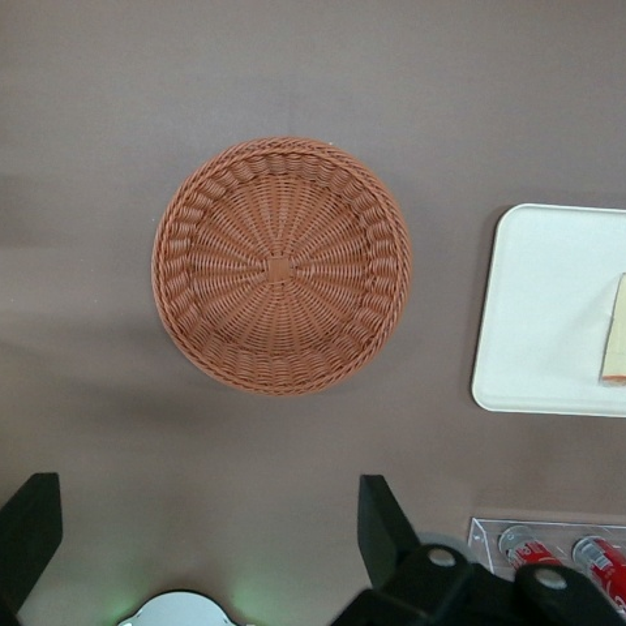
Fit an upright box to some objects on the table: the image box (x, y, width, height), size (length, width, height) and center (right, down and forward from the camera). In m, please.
- round wicker basket: [153, 137, 258, 258], [0.284, 0.283, 0.060], [-0.040, -0.050, 0.599] m

